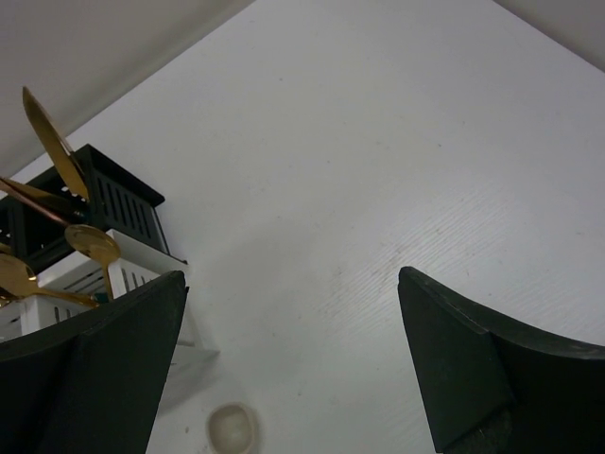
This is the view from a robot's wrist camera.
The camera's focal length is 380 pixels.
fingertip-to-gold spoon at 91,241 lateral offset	Left: 0.156 metres.
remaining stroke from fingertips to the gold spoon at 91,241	0.093 metres.
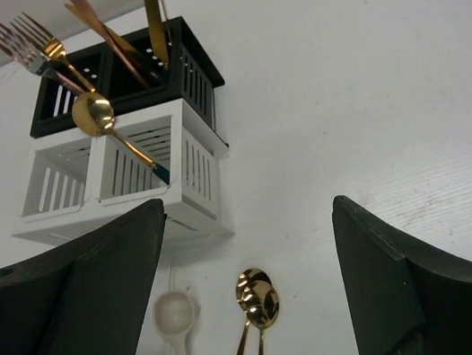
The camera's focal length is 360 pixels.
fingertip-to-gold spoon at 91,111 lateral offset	Left: 0.160 metres.
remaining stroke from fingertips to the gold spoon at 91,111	0.179 metres.
